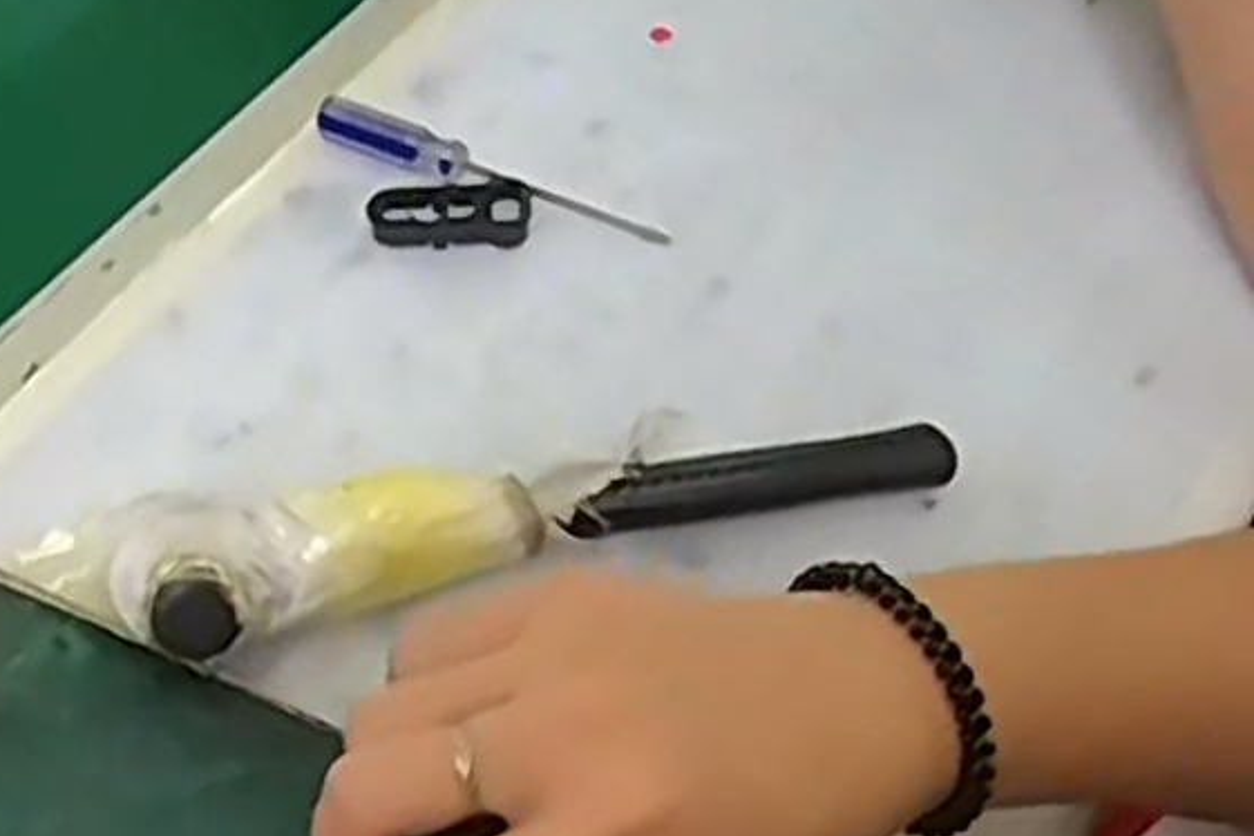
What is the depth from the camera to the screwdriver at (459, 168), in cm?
47.5
